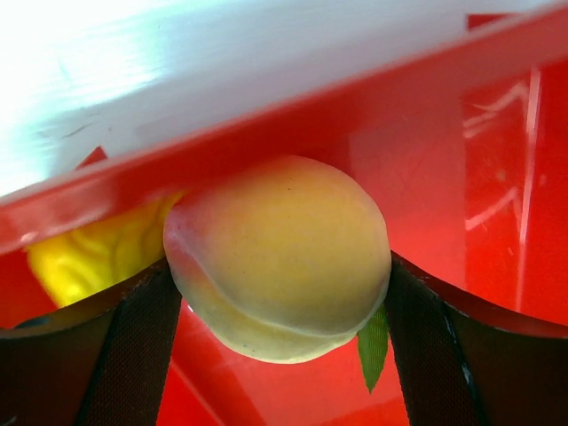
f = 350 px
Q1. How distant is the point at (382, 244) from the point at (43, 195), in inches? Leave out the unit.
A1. 4.1

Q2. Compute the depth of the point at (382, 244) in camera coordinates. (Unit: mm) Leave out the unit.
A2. 117

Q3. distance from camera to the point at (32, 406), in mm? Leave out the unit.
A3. 60

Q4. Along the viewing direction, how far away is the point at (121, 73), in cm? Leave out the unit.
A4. 13.2

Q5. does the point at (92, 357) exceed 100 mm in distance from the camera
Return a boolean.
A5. False

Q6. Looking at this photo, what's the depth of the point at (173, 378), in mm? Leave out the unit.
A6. 228

